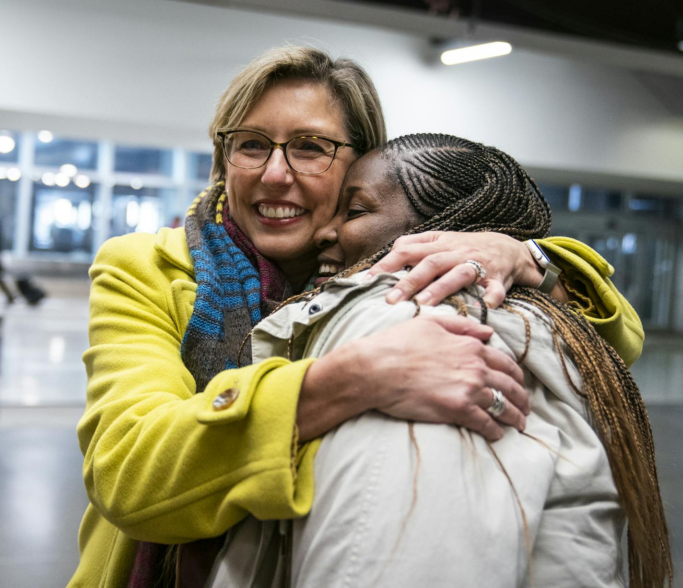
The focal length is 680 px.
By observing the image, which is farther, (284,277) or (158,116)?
(158,116)

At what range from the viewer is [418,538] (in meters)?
1.02

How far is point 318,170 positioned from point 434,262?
2.13 ft

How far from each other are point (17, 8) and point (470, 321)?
289 inches

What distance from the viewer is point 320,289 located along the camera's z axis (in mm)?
1338

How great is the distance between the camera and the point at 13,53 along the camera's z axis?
695 cm

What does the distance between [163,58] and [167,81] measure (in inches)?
9.7

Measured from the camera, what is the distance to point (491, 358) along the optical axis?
1181mm

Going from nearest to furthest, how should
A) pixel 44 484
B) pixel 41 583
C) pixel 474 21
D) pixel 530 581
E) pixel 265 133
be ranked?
pixel 530 581
pixel 265 133
pixel 41 583
pixel 44 484
pixel 474 21

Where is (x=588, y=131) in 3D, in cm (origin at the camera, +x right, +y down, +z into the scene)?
(354, -233, 970)

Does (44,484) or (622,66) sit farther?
(622,66)

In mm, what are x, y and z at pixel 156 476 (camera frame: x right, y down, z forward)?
(-322, 319, 1179)

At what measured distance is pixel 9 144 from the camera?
20.0 m

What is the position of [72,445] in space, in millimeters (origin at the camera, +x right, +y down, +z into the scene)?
(-1962, 1108, 4938)

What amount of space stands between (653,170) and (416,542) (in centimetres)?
1064

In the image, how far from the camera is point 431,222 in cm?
151

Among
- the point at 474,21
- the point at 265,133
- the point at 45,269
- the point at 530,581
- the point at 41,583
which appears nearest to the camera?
the point at 530,581

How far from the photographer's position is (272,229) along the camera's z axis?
73.4 inches

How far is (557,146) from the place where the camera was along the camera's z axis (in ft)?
31.0

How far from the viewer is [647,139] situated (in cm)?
1018

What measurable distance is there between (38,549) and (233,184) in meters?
2.37

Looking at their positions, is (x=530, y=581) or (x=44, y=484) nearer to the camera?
(x=530, y=581)

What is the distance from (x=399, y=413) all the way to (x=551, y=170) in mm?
9565
